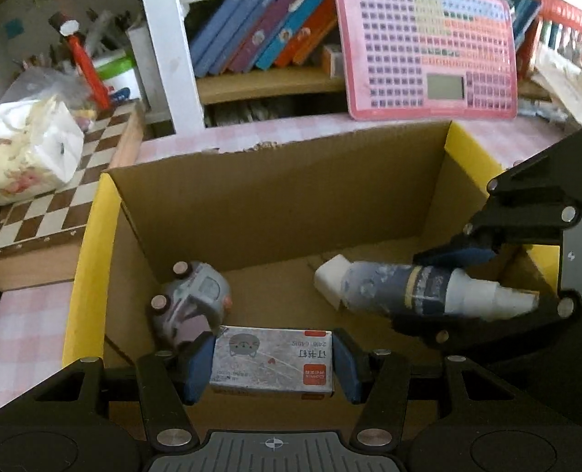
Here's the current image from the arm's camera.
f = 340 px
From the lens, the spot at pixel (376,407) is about 2.7 inches away.
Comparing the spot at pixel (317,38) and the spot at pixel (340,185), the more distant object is the spot at pixel (317,38).
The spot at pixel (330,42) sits 17.7 inches from the camera.
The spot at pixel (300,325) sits 9.4 inches from the camera.
